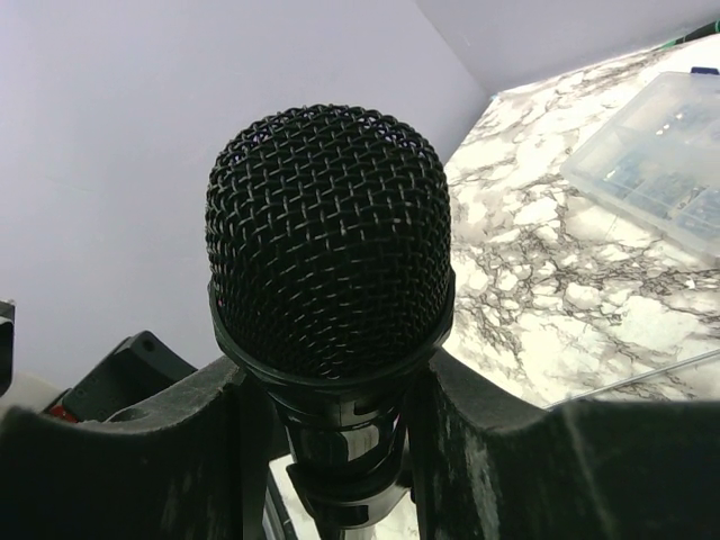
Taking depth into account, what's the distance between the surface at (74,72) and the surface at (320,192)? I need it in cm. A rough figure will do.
65
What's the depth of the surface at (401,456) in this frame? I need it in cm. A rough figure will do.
12
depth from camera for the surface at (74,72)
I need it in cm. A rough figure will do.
56
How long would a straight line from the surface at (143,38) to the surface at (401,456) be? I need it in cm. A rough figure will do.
67
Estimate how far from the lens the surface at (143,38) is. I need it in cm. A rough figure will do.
59
